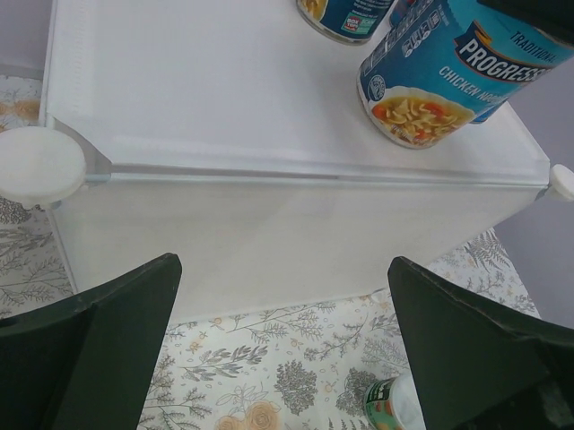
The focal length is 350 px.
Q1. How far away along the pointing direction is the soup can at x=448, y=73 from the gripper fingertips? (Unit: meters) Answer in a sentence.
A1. Along where the gripper points, the separation between its tips and the soup can at x=448, y=73 is 0.107m.

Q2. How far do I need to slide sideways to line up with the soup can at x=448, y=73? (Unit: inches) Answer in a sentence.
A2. For the fingers to line up with the soup can at x=448, y=73, the hand should shift 3.7in right.

